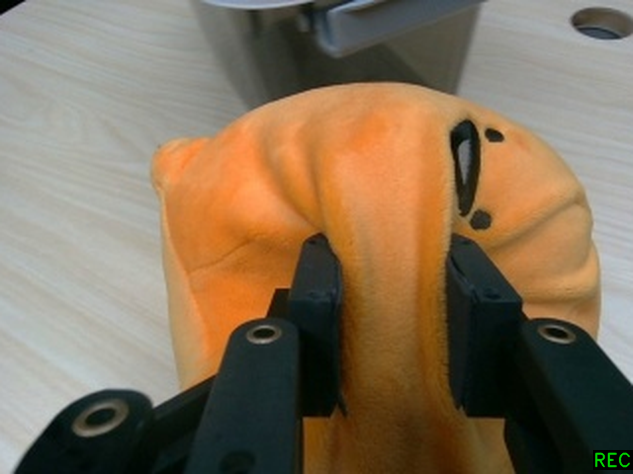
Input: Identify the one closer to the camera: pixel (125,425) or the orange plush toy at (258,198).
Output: Pixel (125,425)
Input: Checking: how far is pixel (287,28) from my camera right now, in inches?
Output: 7.2in
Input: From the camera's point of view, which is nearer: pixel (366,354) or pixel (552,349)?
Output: Pixel (552,349)
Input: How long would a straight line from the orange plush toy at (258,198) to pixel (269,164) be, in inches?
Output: 0.4in
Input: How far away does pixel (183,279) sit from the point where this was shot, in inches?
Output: 5.6in
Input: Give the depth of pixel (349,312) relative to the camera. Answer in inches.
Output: 3.5in
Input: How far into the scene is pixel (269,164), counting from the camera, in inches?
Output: 4.8in
